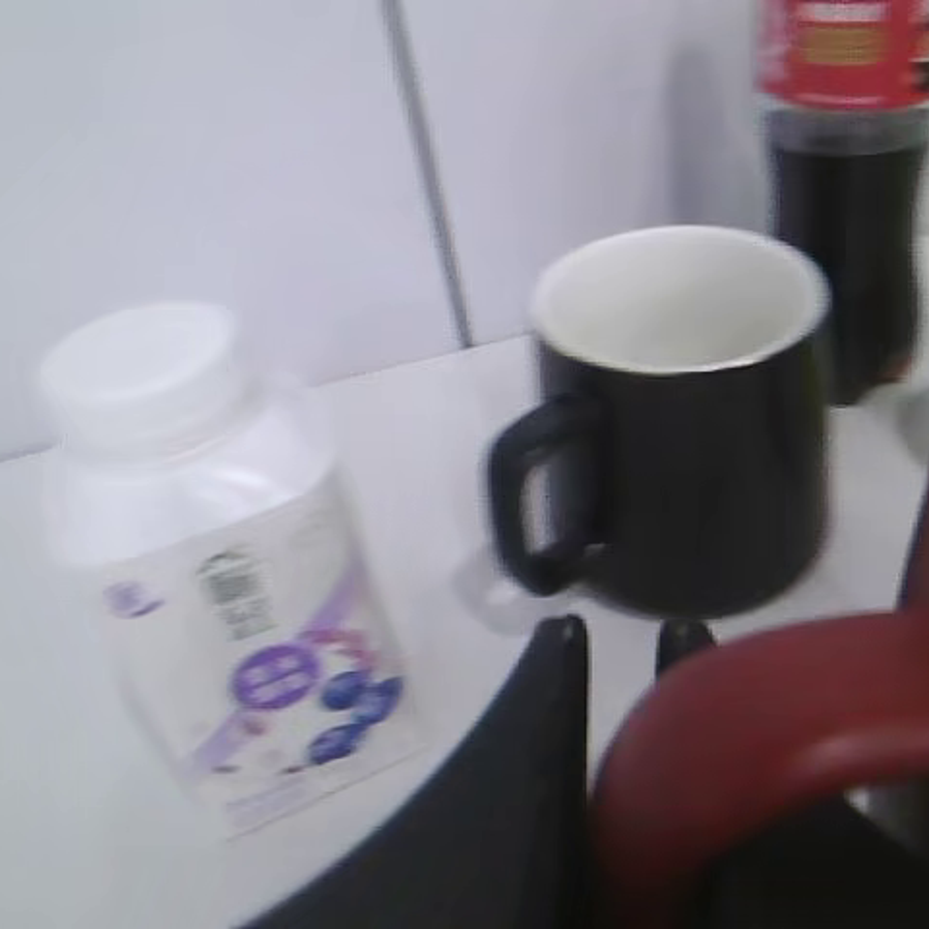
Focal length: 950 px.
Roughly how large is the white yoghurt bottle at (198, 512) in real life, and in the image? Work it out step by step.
Actual span ≈ 12.7 cm
Edges: (118, 311), (315, 804)
Span in pixels = √((315 − 118)² + (804 − 311)²) = 531 px
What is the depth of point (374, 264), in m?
0.38
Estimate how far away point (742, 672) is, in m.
0.07
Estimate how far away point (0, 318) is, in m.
0.35
